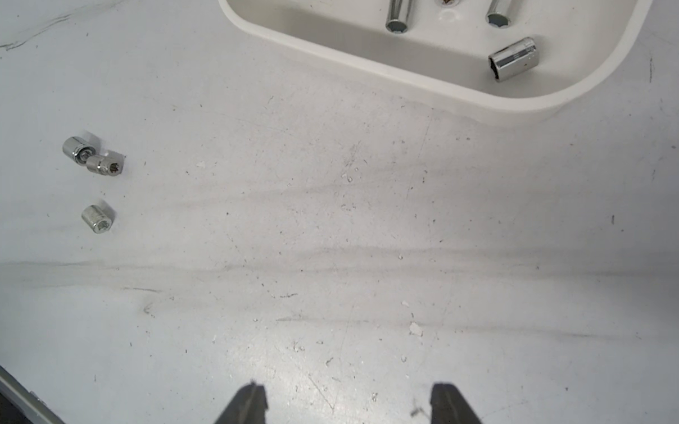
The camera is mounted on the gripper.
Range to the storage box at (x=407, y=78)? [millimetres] Roughly 192 millimeters.
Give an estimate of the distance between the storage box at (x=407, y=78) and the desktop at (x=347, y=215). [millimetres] Roughly 104 millimeters.
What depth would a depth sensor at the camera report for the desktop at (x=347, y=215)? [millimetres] Roughly 266 millimeters.
